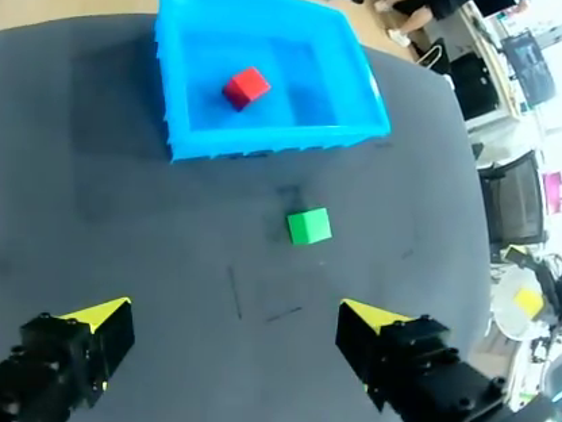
Who's farther from the camera here, point [210, 60] or point [214, 406]? -> Looks like point [210, 60].
which one is more distant point [196, 337] or point [95, 257] -> Point [196, 337], it's more distant.
Compute the depth of point [26, 321] in camera coordinates. -> I'd estimate 14.9 centimeters.
camera to point [89, 287] distance pls -> It's roughly 18.6 centimeters from the lens.
